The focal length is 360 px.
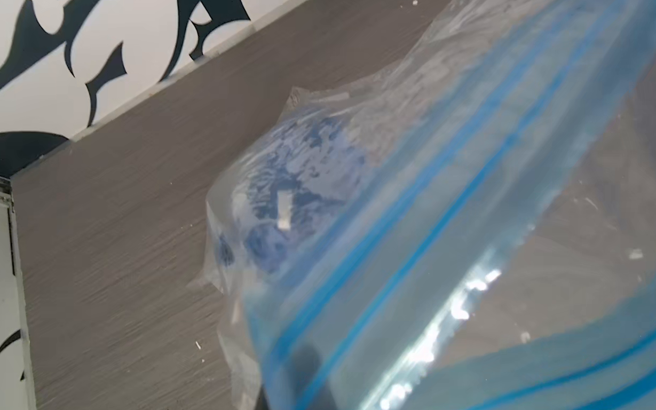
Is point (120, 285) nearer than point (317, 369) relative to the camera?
No

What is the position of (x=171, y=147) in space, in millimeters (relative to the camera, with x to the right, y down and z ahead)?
(-246, -86, 530)

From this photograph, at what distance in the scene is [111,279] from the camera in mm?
492

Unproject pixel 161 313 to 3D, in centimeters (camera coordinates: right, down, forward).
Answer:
(-22.4, 13.4, 47.1)

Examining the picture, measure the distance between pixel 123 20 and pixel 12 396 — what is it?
0.522 meters

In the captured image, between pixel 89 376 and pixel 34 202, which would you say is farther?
pixel 34 202

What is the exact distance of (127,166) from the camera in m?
0.534

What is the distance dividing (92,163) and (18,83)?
147 mm

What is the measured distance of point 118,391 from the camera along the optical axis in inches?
17.91

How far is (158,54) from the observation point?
539mm

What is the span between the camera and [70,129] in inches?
22.33

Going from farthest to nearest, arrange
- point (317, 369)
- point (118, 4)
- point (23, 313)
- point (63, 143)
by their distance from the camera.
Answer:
point (63, 143)
point (23, 313)
point (118, 4)
point (317, 369)

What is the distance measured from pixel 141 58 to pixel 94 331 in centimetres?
38.7

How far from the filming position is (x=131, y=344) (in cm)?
46.6

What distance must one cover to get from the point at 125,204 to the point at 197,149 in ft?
0.446

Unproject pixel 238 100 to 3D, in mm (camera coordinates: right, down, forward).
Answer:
(-140, -153, 532)

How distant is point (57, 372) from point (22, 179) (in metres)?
0.313

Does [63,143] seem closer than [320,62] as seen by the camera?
No

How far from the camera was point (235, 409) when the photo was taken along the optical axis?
0.430 m

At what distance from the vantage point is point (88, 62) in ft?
1.610

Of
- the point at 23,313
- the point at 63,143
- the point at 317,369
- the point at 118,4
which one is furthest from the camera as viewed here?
the point at 63,143

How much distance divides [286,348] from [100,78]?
48.0 cm

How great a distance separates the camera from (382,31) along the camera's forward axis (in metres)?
0.522
